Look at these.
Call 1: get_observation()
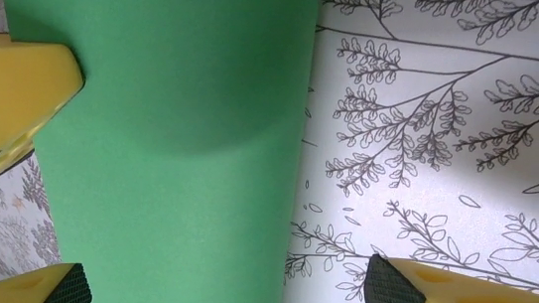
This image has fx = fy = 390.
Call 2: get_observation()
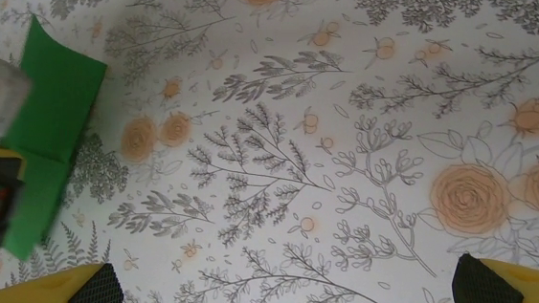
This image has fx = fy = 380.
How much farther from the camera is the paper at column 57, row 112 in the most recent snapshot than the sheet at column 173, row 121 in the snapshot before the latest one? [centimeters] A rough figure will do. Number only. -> 24
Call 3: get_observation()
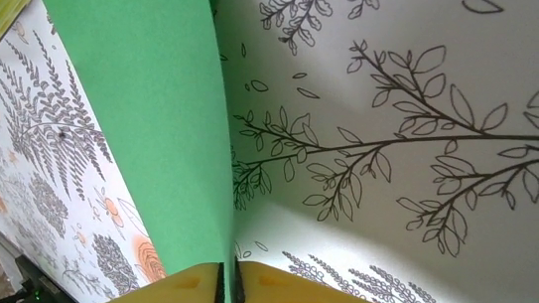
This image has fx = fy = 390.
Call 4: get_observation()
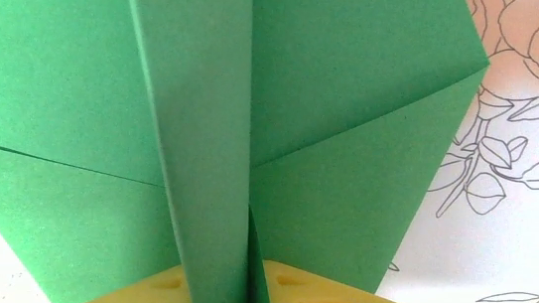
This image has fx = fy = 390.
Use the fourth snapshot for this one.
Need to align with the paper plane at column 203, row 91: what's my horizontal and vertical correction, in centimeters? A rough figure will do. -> 0 to the left; 5 up
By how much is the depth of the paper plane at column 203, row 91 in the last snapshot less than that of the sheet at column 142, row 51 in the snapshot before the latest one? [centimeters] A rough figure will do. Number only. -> 7
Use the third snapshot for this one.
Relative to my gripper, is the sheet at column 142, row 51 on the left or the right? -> left
